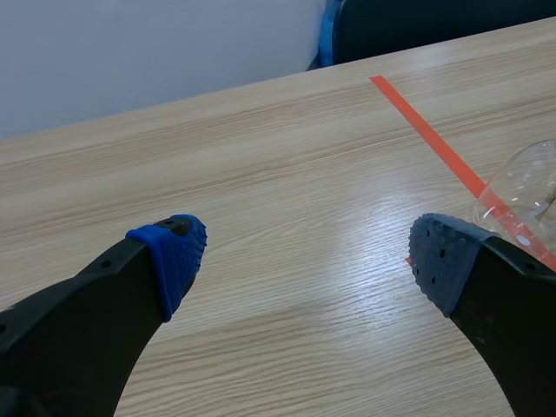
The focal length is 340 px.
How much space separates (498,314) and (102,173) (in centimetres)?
46.1

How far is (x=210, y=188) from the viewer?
0.398m

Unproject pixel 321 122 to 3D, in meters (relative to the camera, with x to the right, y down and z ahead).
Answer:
(0.056, -0.124, 0.459)

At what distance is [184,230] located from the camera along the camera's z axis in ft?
0.362

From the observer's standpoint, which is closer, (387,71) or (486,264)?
(486,264)

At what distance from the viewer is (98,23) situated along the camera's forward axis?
592 millimetres

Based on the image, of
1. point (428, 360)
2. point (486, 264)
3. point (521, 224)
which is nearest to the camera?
point (486, 264)

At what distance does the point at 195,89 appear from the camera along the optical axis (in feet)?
2.514

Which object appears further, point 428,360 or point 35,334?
point 428,360

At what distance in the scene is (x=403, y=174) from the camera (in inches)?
14.98

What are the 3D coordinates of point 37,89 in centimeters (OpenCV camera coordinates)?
(-42.2, -21.9, 58.7)

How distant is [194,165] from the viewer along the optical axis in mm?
428

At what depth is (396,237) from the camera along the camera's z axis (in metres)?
0.326

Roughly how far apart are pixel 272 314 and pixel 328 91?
35.6 cm

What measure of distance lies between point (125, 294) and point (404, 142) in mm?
395

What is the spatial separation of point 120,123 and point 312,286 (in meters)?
0.396

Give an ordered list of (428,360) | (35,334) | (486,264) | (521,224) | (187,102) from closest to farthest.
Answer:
(35,334) < (486,264) < (428,360) < (521,224) < (187,102)

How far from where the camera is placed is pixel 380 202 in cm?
35.7

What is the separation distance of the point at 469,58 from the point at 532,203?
1.245 ft

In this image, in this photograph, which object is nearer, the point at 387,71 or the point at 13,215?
the point at 13,215

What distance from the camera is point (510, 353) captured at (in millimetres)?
82

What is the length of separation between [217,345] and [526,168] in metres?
0.276

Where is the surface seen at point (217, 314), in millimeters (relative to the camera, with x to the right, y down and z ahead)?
(-54, 86, 294)
